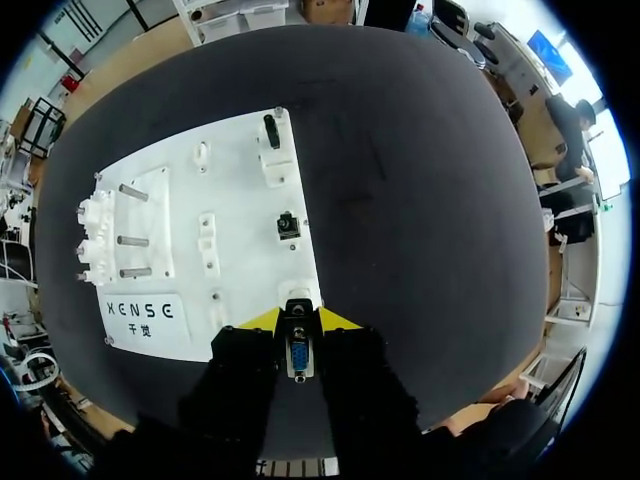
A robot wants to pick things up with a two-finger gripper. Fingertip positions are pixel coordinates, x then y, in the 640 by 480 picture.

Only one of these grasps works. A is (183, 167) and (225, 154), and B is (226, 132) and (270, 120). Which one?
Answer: A

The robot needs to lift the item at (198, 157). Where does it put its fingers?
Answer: [[189, 161], [218, 155]]

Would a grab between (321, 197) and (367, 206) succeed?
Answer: No

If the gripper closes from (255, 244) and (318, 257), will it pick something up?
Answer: No

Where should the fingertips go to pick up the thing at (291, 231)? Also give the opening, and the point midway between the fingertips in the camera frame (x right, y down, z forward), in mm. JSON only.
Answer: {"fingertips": [[266, 231], [312, 226]], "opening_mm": 39, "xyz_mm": [-16, -4, 180]}

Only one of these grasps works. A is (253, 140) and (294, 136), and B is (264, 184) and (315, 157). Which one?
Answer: A

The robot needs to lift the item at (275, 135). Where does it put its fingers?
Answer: [[248, 155], [300, 129]]

